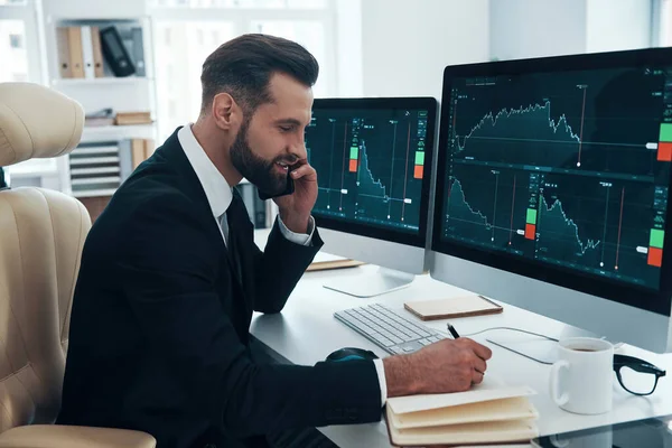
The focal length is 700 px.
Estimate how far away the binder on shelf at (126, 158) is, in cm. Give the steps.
Edges: (124, 139), (127, 178)
Physical size: about 21.5 cm
Size in pixels = sqrt((127 - 124)^2 + (178 - 139)^2) = 39 px
Distance from the camera = focal length * physical size / size in pixels = 700 * 21.5 / 39 = 385.9 cm
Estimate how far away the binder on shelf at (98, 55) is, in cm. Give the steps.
Edges: (95, 26), (100, 77)
Physical size: about 27.7 cm
Size in pixels = sqrt((100 - 95)^2 + (77 - 26)^2) = 51 px
Distance from the camera = focal length * physical size / size in pixels = 700 * 27.7 / 51 = 380.2 cm
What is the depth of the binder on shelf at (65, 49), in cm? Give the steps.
Edges: (61, 27), (66, 78)
Physical size: about 27.7 cm
Size in pixels = sqrt((66 - 61)^2 + (78 - 27)^2) = 51 px
Distance from the camera = focal length * physical size / size in pixels = 700 * 27.7 / 51 = 380.2 cm
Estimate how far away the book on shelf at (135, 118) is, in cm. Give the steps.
Edges: (113, 119), (151, 118)
Physical size: about 20.9 cm
Size in pixels = sqrt((151 - 113)^2 + (119 - 118)^2) = 38 px
Distance from the camera = focal length * physical size / size in pixels = 700 * 20.9 / 38 = 385.0 cm
